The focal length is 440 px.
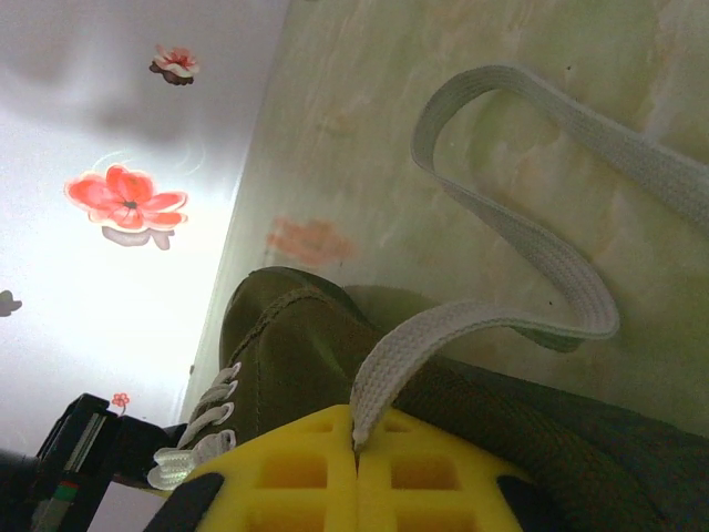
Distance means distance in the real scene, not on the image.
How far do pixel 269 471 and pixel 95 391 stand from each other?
0.58m

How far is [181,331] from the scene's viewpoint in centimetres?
55.5

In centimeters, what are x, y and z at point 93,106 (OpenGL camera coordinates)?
(-26.5, 16.1, -43.8)

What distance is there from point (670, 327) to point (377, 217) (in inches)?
5.13

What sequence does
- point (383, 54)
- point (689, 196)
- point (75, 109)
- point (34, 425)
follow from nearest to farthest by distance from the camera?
point (689, 196) → point (383, 54) → point (75, 109) → point (34, 425)

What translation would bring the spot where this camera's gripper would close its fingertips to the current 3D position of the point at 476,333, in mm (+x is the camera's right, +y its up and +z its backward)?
(35, 10, -35)

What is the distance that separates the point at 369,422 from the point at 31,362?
581 mm

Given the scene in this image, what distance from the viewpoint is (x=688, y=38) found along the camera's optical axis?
0.299 ft

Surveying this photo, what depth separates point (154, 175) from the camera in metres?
0.48

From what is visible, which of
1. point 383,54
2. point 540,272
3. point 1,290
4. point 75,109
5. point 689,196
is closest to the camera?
point 689,196

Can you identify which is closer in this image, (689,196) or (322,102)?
(689,196)

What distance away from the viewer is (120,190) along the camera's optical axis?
1.553 ft

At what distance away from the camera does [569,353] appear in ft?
0.33

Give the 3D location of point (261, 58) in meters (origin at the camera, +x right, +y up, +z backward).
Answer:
(-0.102, 0.227, -0.474)

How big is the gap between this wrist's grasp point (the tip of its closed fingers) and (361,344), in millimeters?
23

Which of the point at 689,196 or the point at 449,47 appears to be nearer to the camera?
the point at 689,196

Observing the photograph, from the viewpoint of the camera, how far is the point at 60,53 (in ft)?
1.36

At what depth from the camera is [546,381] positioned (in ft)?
0.35

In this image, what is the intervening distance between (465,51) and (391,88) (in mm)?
54

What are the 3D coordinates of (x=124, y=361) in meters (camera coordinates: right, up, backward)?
(-0.290, -0.121, -0.544)

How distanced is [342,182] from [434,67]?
3.27 inches

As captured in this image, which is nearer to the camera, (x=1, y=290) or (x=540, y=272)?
(x=540, y=272)

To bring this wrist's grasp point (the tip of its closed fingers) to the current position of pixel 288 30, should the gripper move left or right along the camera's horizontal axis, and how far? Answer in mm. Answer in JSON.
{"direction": "left", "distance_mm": 68}

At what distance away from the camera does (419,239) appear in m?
0.17

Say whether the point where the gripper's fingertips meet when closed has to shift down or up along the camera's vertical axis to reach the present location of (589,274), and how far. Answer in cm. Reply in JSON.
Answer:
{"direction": "up", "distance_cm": 2.8}

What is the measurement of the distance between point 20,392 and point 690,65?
662 millimetres

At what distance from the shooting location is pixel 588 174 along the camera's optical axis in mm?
106
